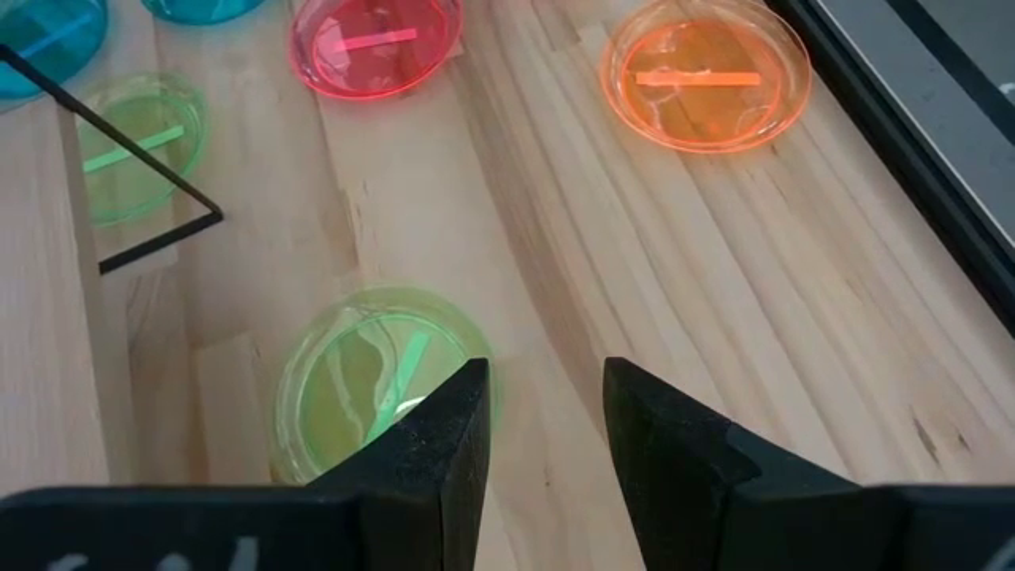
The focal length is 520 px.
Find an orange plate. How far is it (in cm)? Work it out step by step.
Pixel: (706, 64)
Edge pixels: (601, 76), (811, 76)
Apparent size = 811 - 601 = 210 px
Real size: about 16.3 cm
Distance = focal length * real size / apparent size = 520 * 16.3 / 210 = 40.4 cm
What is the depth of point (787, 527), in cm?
4.9
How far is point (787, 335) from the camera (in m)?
0.339
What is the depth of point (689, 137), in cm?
39.7
